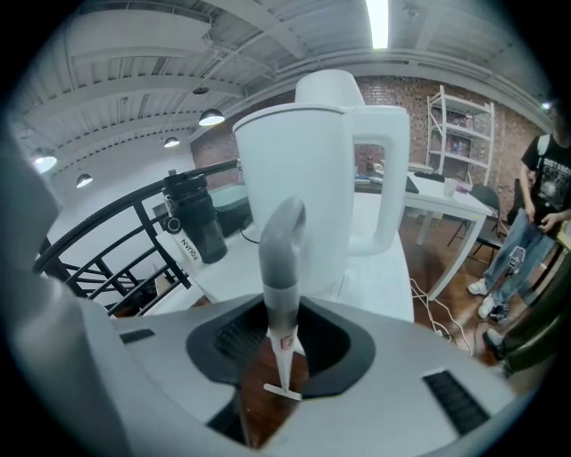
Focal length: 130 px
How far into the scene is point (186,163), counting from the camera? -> 471.3 cm
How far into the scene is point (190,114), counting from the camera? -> 307.9 cm
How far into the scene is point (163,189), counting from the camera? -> 18.6 cm
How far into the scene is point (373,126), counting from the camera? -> 9.1 cm
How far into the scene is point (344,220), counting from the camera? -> 13.8 cm
